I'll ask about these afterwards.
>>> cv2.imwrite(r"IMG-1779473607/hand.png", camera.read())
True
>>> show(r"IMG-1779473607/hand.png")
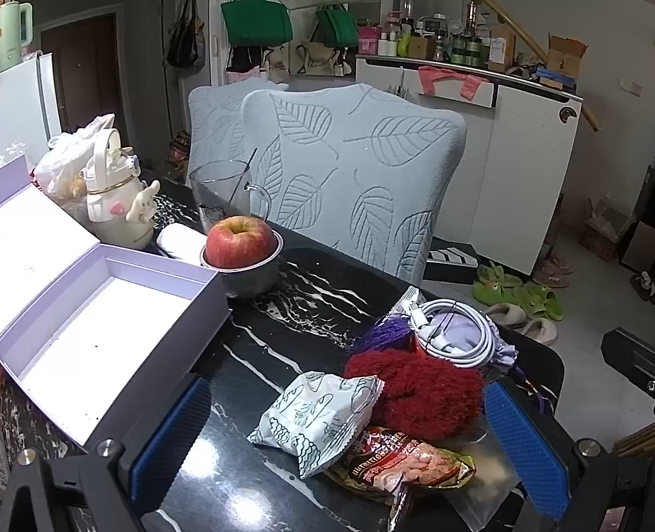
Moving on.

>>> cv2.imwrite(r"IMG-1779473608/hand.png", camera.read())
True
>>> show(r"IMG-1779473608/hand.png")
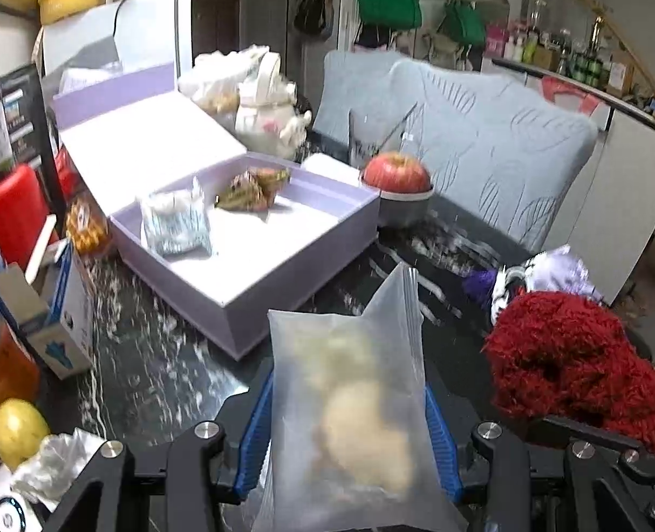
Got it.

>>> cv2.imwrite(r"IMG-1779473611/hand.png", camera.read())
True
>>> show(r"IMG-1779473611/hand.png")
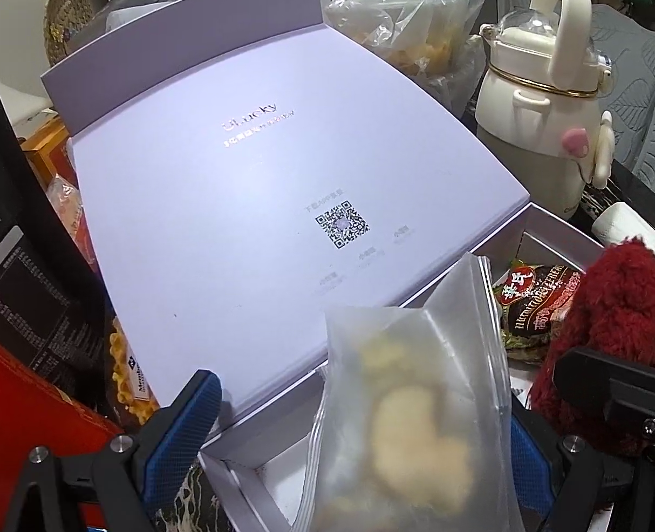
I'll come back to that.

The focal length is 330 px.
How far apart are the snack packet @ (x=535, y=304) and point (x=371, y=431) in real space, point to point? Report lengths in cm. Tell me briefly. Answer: It's about 11.2 cm.
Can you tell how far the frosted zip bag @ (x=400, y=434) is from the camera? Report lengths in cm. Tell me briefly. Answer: 8.6 cm.
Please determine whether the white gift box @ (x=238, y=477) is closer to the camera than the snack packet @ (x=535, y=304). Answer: yes
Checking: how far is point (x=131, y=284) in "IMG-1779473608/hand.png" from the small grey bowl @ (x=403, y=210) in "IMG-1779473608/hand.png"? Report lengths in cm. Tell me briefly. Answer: That's roughly 31.4 cm.
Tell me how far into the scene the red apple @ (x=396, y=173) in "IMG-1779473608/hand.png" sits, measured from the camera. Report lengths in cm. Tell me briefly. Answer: It's roughly 35.5 cm from the lens.
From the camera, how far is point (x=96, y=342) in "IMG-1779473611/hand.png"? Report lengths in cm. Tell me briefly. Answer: 18.8 cm or so.
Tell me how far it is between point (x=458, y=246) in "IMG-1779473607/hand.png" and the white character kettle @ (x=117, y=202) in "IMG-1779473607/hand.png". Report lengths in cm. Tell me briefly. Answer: About 154.0 cm.
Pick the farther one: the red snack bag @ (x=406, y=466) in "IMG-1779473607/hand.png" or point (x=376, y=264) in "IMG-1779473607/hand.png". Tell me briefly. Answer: Point (x=376, y=264) in "IMG-1779473607/hand.png", it's more distant.
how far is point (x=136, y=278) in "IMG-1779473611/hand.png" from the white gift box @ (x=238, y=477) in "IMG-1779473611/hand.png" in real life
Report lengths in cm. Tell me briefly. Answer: It's about 10.2 cm.
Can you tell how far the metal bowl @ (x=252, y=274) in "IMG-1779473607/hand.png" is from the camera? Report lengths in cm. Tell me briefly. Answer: Maybe 34.6 cm.
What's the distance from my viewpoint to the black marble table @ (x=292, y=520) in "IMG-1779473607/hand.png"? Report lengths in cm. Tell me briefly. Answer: It's 18.5 cm away.
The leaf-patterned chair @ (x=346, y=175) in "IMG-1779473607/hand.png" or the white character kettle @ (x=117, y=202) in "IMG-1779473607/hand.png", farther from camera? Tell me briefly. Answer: That would be the leaf-patterned chair.
